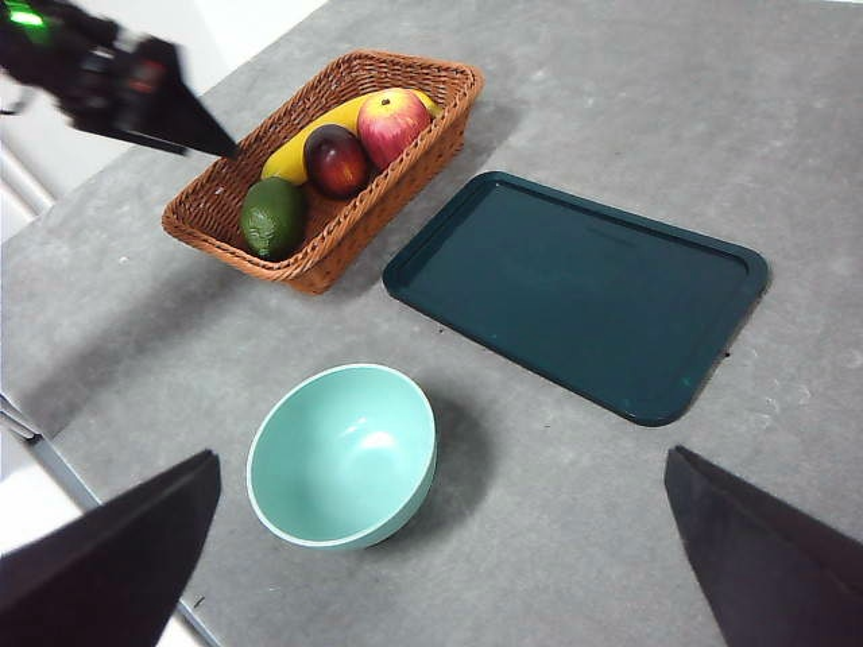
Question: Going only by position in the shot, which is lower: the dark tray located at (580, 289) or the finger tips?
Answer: the finger tips

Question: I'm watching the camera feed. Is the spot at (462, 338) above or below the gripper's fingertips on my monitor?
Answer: above

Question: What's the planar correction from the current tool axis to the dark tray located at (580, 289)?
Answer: right by 106 mm and down by 73 mm

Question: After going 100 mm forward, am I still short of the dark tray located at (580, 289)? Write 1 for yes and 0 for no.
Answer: 1

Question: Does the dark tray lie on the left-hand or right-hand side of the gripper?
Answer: right

